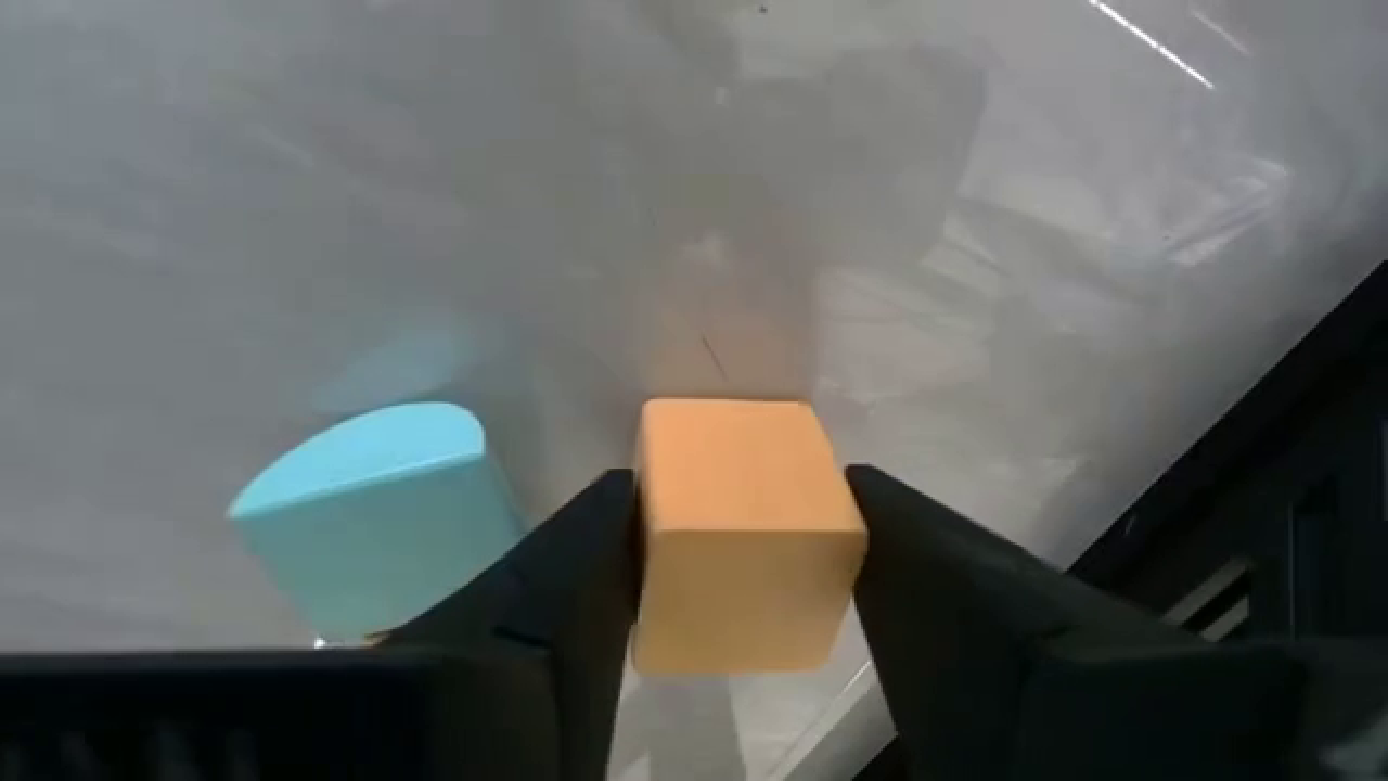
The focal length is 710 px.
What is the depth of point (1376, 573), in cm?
11.4
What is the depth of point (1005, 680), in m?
0.066
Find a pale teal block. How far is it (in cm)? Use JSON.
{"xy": [382, 532], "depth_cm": 10.8}
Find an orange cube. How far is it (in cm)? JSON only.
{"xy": [738, 552], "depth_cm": 9.2}
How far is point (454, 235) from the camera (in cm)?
10.4
